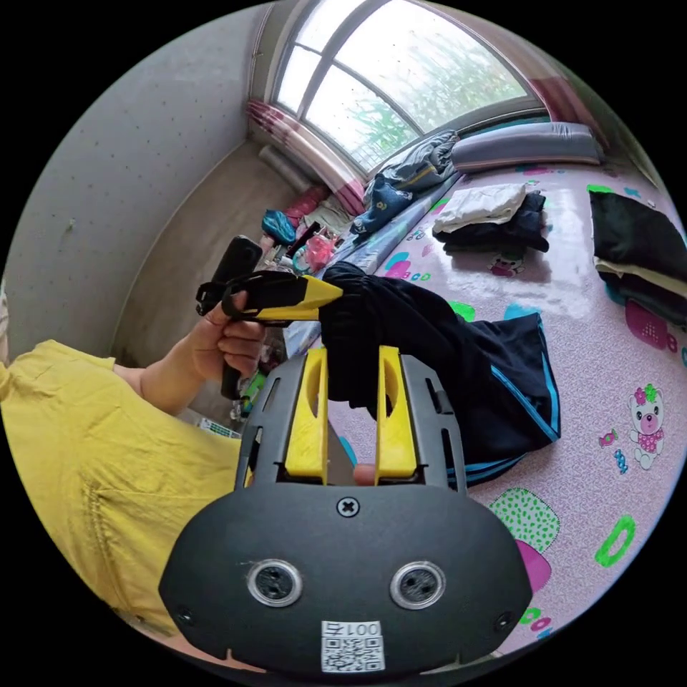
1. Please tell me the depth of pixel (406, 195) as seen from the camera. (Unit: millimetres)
1087mm.
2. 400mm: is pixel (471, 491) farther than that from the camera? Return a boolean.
False
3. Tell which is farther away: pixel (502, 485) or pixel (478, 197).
Pixel (478, 197).
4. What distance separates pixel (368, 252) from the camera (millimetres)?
1102mm.
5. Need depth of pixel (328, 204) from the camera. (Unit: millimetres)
2394mm.
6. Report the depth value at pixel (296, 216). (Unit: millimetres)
2438mm.
